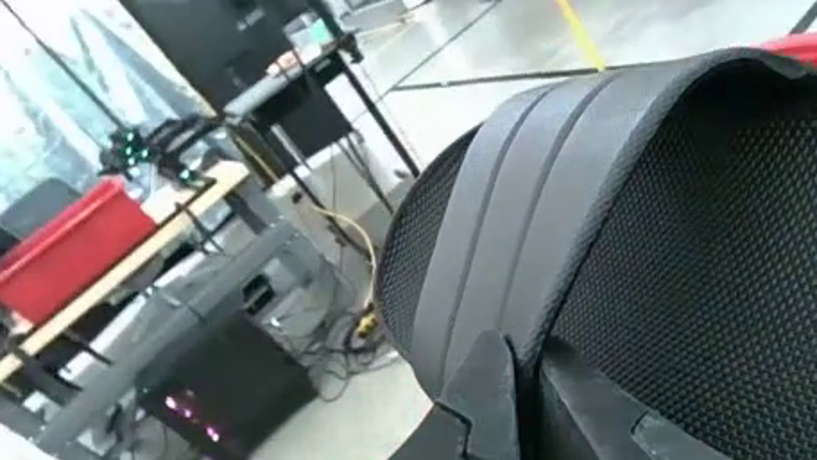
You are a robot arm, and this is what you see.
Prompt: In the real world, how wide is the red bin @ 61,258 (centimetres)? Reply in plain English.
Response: To fit around the red bin @ 61,258, the fingers should spread 26.6 centimetres.

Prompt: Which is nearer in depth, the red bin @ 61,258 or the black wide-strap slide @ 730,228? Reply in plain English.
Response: When the red bin @ 61,258 and the black wide-strap slide @ 730,228 are compared by distance to the camera, the closer is the black wide-strap slide.

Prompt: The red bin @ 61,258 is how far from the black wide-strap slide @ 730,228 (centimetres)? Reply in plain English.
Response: The real-world distance between the black wide-strap slide @ 730,228 and the red bin @ 61,258 is approximately 244.6 centimetres.

